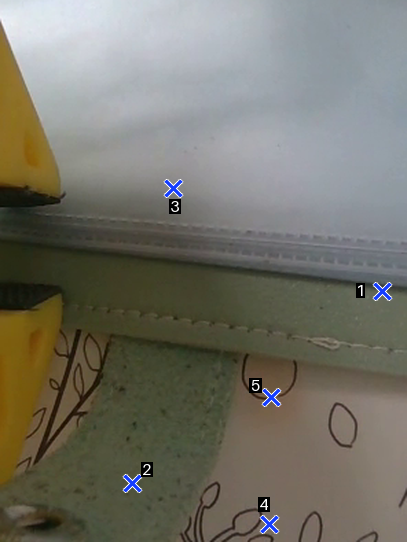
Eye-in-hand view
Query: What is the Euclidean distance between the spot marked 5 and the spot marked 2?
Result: 24 mm
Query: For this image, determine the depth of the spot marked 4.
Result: 80 mm
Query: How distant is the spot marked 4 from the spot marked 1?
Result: 38 mm
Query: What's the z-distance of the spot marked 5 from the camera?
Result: 84 mm
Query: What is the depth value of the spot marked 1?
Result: 79 mm
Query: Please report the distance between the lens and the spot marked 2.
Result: 77 mm
